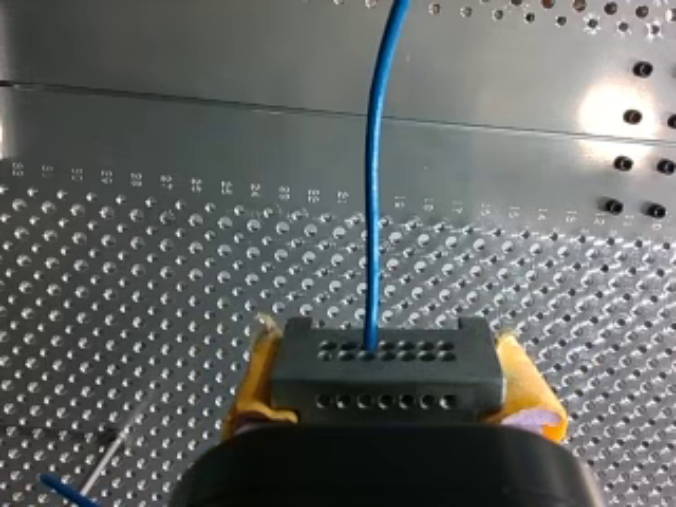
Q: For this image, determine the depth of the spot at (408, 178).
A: 0.433 m
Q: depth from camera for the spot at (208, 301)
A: 0.467 m
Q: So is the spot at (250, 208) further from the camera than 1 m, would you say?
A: no
